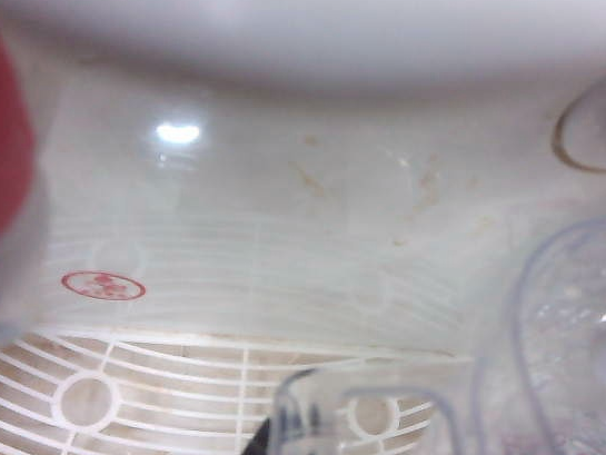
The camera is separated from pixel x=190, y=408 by 8.3 inches.
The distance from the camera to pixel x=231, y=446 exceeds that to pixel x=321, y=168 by 3.9 inches.
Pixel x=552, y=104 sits 3.5 inches from the camera.
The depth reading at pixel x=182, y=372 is 8.5 inches.
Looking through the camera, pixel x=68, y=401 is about 8.0 inches away.
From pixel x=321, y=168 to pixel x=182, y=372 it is 5.6 inches.
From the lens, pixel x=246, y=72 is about 3.4 inches away.
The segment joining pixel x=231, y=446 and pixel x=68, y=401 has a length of 2.6 inches.
